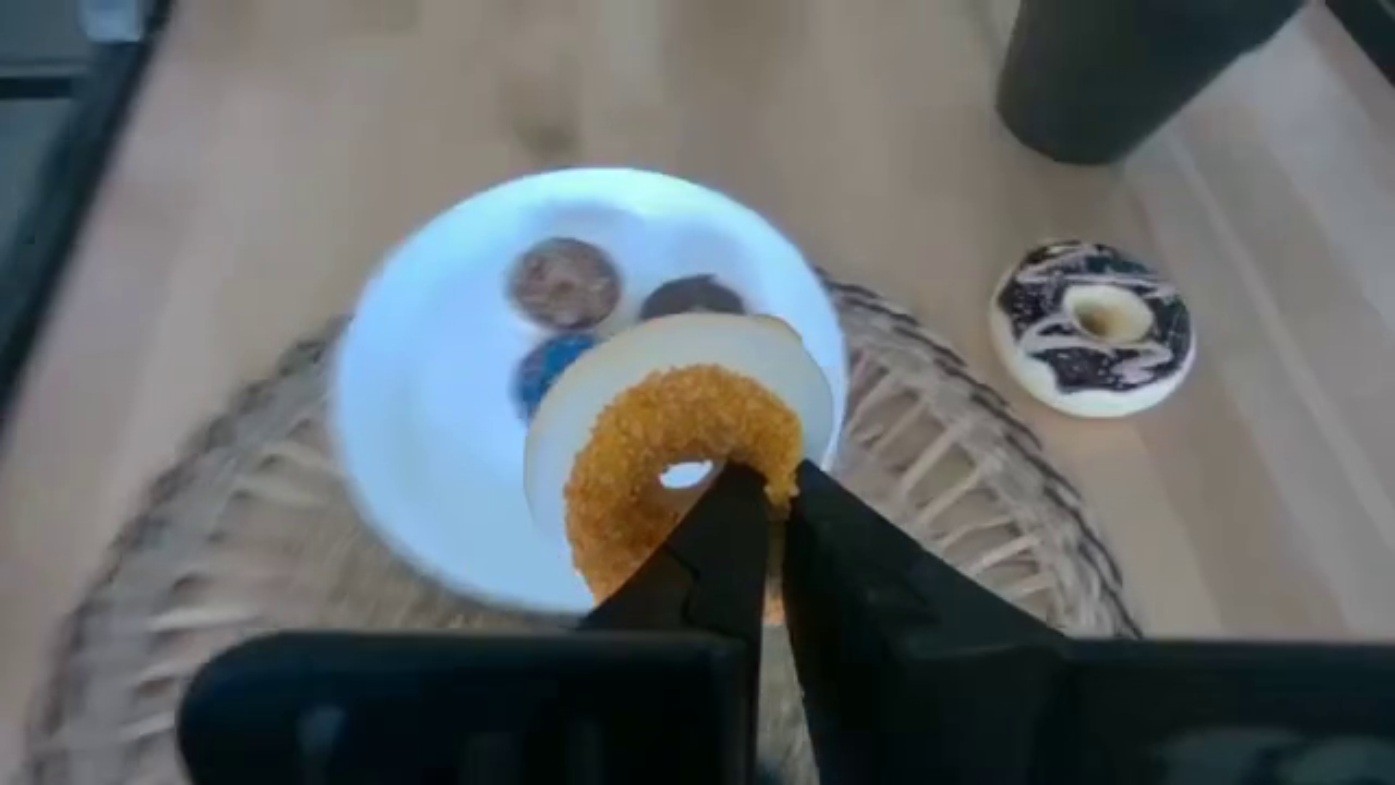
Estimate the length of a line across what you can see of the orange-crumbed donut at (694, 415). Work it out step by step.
Real span ≈ 3.7 cm
Edge pixels: (567, 516), (789, 410)
Span in pixels = √((789 − 567)² + (516 − 410)²) = 246 px
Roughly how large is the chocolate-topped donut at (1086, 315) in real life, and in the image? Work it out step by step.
Real span ≈ 7.9 cm
Edge pixels: (1006, 274), (1173, 386)
Span in pixels = √((1173 − 1006)² + (386 − 274)²) = 201 px
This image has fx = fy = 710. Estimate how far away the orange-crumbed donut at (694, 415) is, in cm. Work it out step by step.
Depth = focal length × real span / span in pixels = 710 × 3.7 / 246 = 10.7 cm
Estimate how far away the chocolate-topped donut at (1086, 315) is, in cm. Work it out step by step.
Depth = focal length × real span / span in pixels = 710 × 7.9 / 201 = 27.9 cm
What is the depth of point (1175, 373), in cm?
28.6
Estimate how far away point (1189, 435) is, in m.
0.30
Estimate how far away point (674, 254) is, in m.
0.32
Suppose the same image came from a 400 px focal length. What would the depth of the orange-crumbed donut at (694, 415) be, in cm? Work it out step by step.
Depth = focal length × real span / span in pixels = 400 × 3.7 / 246 = 6.0 cm
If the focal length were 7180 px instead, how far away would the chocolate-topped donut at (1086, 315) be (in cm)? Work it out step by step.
Depth = focal length × real span / span in pixels = 7180 × 7.9 / 201 = 282.2 cm
